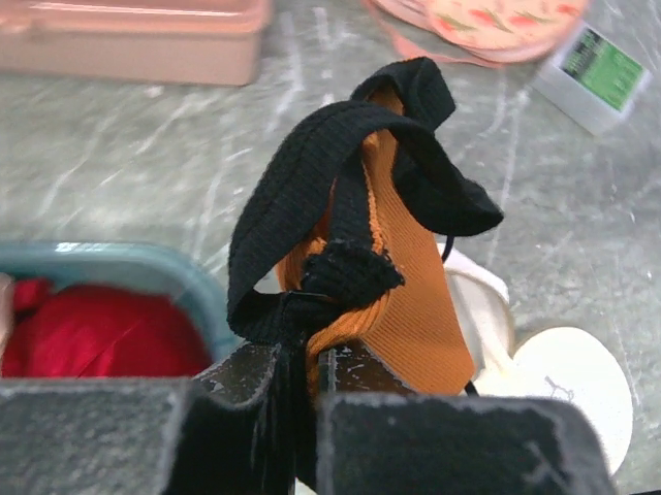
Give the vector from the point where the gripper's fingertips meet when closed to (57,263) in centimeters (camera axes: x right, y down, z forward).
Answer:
(-19.3, -0.7, 17.2)

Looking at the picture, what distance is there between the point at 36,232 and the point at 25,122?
11.1 cm

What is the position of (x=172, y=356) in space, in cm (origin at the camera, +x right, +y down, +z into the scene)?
(-11.7, 8.1, 33.0)

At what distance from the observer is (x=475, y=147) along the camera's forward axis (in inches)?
19.32

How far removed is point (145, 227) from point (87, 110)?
0.133m

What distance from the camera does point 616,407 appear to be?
1.429 feet

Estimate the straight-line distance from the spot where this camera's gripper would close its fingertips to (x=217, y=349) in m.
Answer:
0.194

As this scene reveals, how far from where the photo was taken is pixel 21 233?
397 mm

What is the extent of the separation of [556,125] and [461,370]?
0.440 meters

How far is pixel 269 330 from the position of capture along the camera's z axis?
0.106 meters

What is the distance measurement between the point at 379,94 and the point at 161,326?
265 mm

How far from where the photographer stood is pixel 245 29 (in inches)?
14.19

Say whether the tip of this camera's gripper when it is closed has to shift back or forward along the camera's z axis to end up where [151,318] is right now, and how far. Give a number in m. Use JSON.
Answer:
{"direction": "forward", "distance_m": 0.182}

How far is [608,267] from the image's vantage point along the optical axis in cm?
47.9

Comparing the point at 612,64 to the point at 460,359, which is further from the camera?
the point at 612,64

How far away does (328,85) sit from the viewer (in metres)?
0.483

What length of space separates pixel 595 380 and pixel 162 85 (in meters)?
0.527

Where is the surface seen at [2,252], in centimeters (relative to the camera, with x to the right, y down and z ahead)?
(-23.2, 0.3, 31.4)

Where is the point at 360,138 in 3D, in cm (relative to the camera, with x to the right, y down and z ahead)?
(0.7, -2.6, 10.8)

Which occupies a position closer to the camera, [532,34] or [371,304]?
[371,304]

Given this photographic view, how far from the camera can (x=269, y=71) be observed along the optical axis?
1.561ft

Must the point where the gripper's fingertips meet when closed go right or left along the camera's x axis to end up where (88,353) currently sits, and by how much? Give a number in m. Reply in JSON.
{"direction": "left", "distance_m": 0.156}

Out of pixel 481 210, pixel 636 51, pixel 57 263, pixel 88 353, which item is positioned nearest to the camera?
pixel 481 210

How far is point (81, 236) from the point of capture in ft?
1.328

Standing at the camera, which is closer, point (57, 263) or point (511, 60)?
point (57, 263)

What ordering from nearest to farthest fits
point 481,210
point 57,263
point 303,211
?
1. point 303,211
2. point 481,210
3. point 57,263

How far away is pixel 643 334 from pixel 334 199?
497 millimetres
